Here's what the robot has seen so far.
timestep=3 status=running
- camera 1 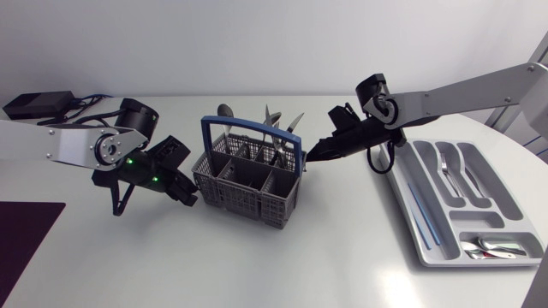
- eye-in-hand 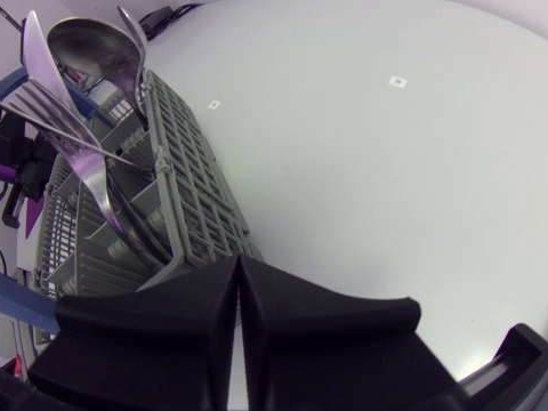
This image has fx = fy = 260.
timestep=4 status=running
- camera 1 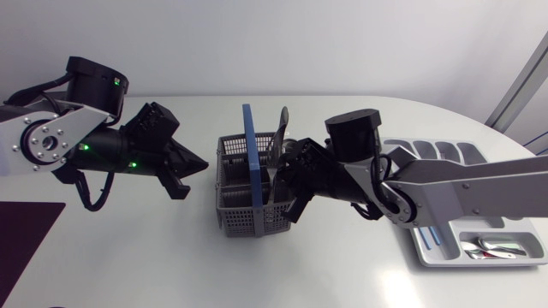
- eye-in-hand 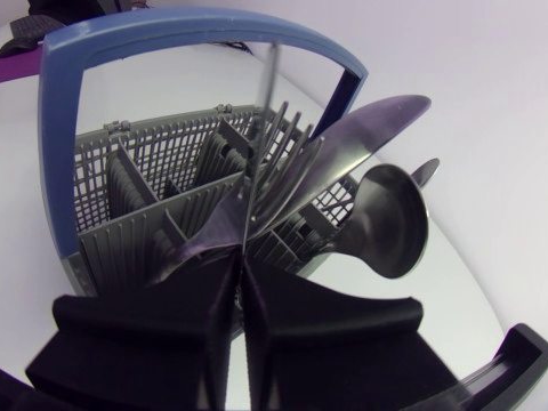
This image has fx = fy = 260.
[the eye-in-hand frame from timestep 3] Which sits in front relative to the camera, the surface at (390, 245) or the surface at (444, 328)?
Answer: surface at (444, 328)
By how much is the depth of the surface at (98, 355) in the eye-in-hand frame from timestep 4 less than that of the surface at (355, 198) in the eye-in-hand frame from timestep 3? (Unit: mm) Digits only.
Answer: 165
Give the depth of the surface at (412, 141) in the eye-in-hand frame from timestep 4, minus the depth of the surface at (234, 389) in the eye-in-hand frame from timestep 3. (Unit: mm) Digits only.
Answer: 399
